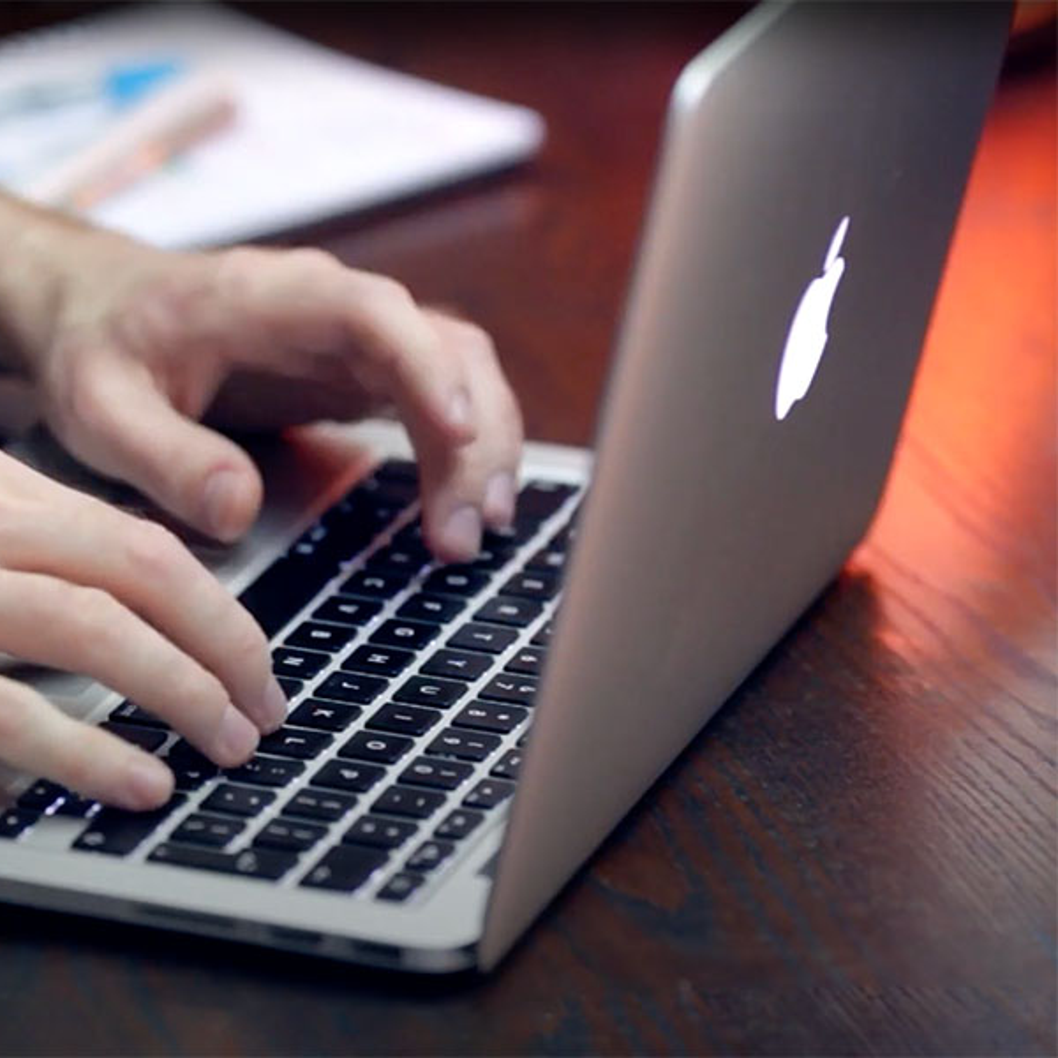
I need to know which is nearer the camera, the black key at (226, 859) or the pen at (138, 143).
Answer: the black key
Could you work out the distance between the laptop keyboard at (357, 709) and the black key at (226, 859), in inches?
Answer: Close to 3 in.
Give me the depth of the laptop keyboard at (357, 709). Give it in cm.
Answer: Depth: 77 cm.
